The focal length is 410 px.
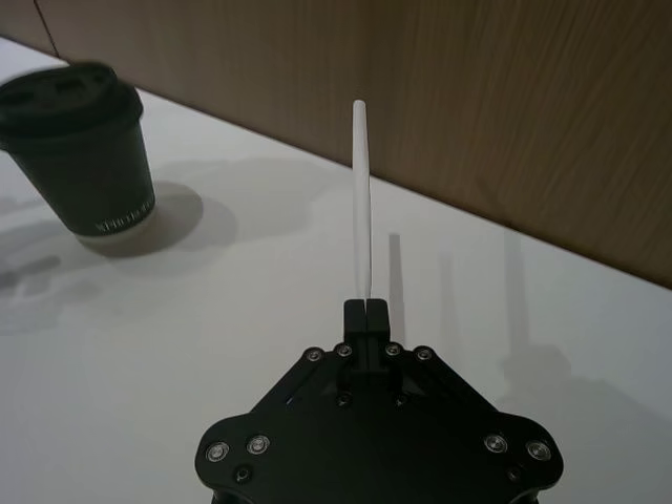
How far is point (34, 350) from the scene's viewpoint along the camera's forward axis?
0.242 meters

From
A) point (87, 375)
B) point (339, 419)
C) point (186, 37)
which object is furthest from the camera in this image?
point (186, 37)

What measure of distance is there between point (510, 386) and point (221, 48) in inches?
14.83

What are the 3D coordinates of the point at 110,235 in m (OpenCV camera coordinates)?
(-0.163, -0.011, 0.294)

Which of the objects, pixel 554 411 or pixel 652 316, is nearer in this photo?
pixel 554 411

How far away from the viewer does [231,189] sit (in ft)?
1.177

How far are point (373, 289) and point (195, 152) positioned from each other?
0.763 feet

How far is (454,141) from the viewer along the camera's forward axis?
1.035ft

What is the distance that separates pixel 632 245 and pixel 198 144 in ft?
1.251

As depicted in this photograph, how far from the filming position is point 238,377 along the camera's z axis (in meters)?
0.238

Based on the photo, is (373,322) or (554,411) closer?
(373,322)

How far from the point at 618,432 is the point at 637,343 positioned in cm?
6.7

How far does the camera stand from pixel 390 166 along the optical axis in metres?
0.361

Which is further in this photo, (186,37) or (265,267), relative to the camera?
(186,37)

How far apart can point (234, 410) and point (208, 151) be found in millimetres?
265

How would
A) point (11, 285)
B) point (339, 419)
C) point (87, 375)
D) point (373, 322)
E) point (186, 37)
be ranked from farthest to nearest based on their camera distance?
1. point (186, 37)
2. point (11, 285)
3. point (87, 375)
4. point (373, 322)
5. point (339, 419)

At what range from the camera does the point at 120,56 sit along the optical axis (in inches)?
18.95

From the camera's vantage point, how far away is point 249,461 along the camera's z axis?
0.103m

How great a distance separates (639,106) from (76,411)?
14.18 inches

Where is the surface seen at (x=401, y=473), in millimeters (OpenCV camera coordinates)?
(15, 54, 99)

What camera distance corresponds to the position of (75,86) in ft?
0.838

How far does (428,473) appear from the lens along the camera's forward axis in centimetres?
9.9

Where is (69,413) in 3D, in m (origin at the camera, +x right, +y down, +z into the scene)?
(-0.143, 0.086, 0.217)
